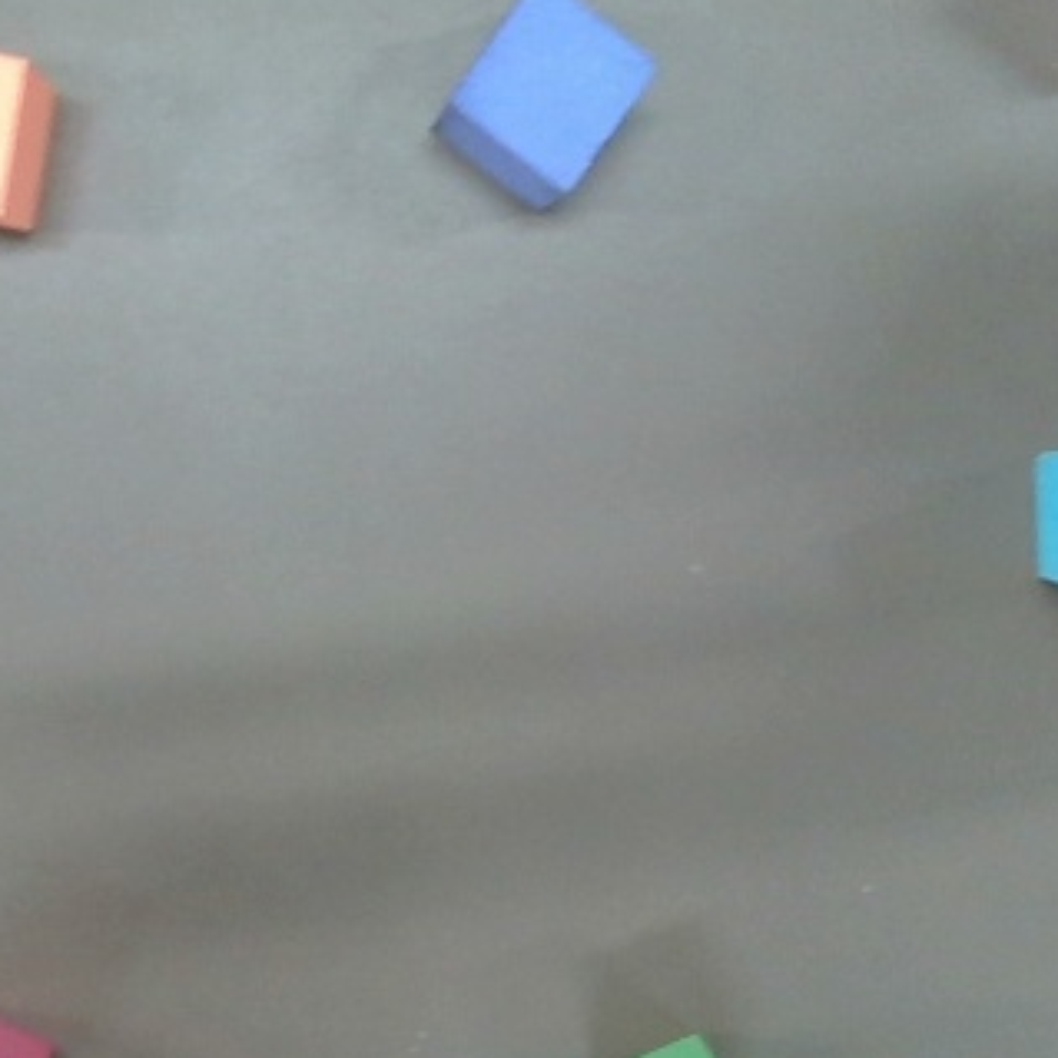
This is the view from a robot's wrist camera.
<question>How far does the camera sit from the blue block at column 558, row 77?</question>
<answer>48.9cm</answer>
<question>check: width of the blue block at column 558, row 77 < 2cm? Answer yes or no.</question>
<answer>No</answer>
